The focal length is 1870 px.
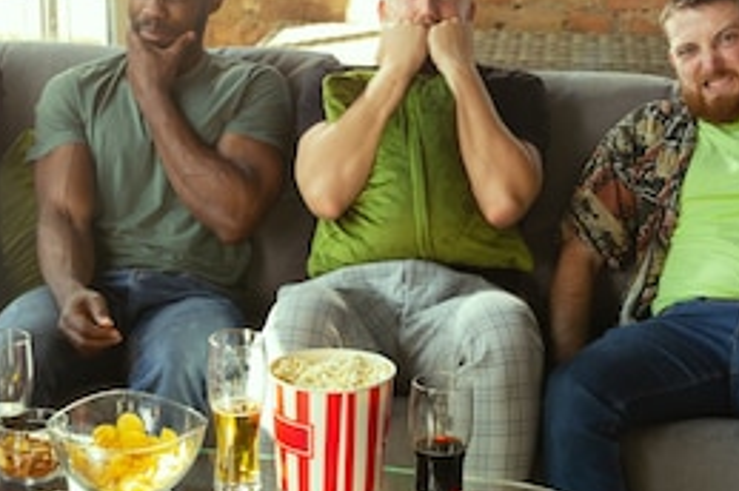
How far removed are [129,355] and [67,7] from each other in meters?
2.47

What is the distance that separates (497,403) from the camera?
9.10ft

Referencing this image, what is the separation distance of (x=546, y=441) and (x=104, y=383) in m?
0.75

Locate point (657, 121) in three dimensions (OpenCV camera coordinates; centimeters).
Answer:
(47, -20, 309)

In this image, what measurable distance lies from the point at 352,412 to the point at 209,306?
3.00 feet

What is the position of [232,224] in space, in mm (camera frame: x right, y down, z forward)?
(-230, -36, 3145)

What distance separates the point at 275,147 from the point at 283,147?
0.02 m

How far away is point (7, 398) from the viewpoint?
229cm

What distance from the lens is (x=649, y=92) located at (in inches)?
129

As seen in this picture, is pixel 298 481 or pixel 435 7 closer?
pixel 298 481

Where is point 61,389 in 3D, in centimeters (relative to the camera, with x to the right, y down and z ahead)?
(-50, 23, 301)

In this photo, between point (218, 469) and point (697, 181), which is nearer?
point (218, 469)

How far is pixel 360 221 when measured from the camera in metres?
3.08

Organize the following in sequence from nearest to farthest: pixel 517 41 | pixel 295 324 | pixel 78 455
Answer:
pixel 78 455 < pixel 295 324 < pixel 517 41

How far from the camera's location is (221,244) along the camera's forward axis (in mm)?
3178

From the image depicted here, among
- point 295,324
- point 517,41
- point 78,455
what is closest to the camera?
point 78,455

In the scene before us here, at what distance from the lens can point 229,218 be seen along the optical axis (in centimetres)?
314

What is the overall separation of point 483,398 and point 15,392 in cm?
78

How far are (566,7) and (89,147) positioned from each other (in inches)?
96.1

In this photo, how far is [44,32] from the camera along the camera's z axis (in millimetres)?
5282

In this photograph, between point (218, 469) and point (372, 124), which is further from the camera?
point (372, 124)

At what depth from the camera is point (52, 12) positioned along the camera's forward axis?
5.27 metres

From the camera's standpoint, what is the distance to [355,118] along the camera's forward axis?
306cm
